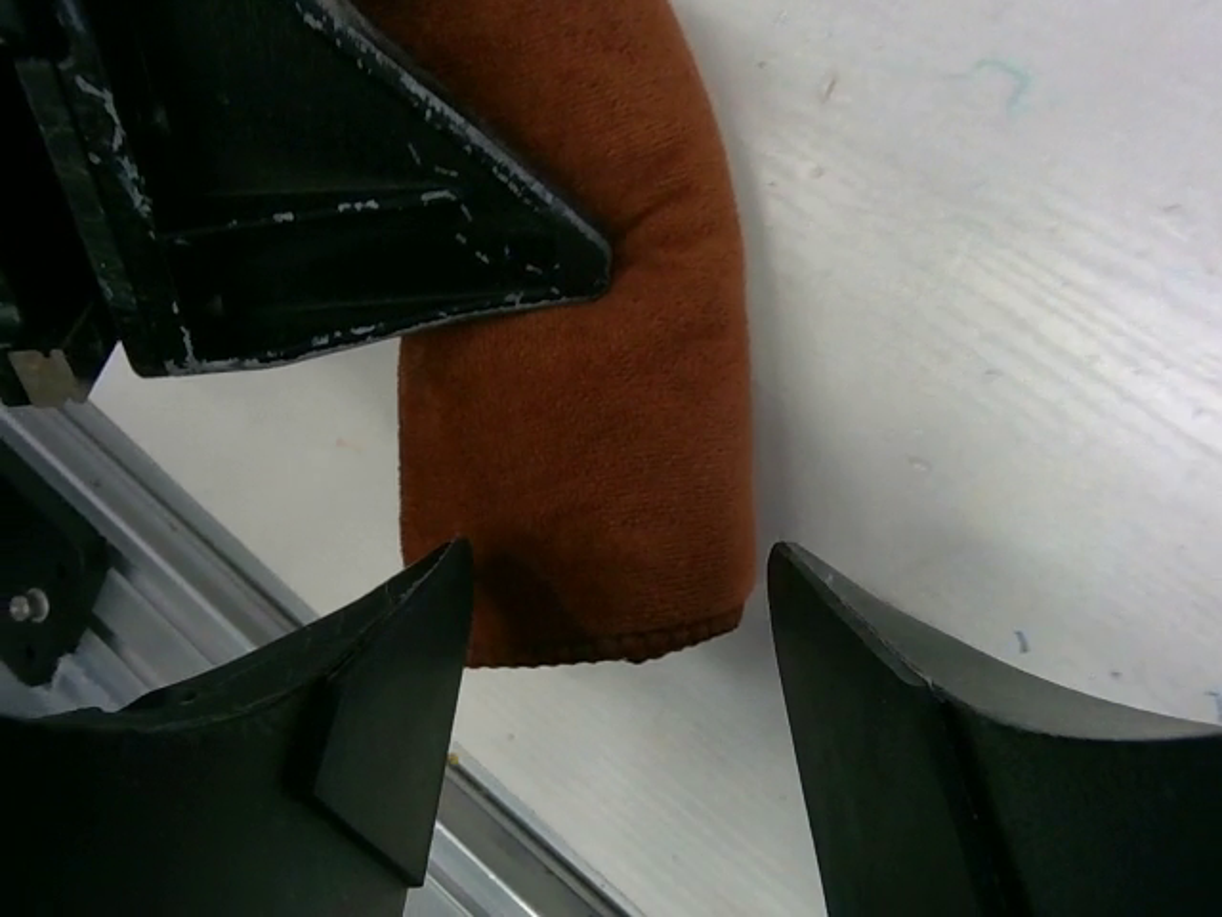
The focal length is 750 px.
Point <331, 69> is 9.1 cm above the work surface.
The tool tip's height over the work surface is 5.2 cm.
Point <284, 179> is 9.0 cm above the work surface.
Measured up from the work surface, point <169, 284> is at 10.2 cm.
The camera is 18.8 cm above the work surface.
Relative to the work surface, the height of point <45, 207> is 11.4 cm.
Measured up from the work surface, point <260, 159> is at 9.4 cm.
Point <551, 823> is 0.0 cm above the work surface.
